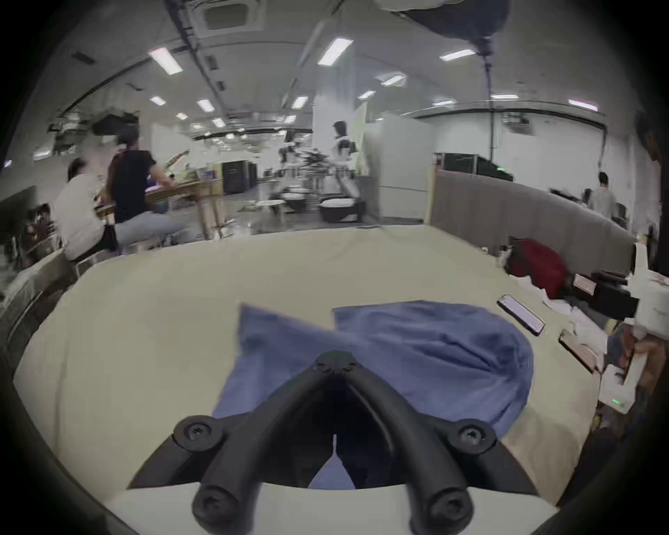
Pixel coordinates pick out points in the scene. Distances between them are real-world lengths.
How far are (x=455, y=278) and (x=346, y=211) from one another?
7.781 feet

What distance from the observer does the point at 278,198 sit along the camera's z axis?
3.228 metres

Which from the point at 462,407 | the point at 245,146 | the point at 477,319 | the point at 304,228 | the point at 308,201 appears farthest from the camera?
the point at 245,146

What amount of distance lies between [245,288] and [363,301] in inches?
10.96

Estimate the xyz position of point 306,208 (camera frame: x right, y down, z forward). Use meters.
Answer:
(-0.526, -1.118, 3.573)

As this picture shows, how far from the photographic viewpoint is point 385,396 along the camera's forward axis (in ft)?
0.232

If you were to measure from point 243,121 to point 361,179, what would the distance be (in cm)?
594.0

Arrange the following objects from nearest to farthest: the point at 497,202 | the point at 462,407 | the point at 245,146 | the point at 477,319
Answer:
the point at 462,407, the point at 477,319, the point at 497,202, the point at 245,146

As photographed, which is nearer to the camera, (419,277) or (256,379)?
(256,379)

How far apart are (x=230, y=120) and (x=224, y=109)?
536 millimetres

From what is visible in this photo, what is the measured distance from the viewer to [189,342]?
27.6cm

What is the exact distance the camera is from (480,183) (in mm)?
708

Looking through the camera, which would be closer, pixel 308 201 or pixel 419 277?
pixel 419 277

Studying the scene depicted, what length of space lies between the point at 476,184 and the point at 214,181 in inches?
78.42

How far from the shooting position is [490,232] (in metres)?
0.714

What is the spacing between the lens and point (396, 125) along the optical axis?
2.399 m

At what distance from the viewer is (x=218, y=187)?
5857mm

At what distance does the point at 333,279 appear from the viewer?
0.507 metres

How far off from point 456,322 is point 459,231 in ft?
2.471

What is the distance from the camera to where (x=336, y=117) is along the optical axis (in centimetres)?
453.4

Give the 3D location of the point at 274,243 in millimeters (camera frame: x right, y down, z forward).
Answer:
(-229, -94, 727)

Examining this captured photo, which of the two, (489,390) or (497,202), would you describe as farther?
(497,202)

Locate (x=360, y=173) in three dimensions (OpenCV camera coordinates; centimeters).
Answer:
(43.8, -164.3, 318.8)
